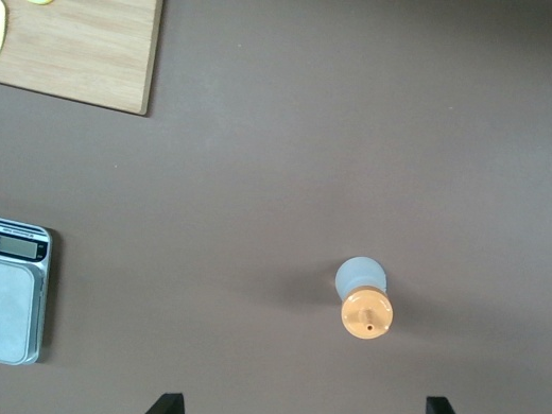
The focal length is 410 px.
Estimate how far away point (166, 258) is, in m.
0.582
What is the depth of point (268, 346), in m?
0.601
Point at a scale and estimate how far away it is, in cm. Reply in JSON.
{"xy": [22, 244], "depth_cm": 56.1}
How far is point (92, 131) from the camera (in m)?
0.555
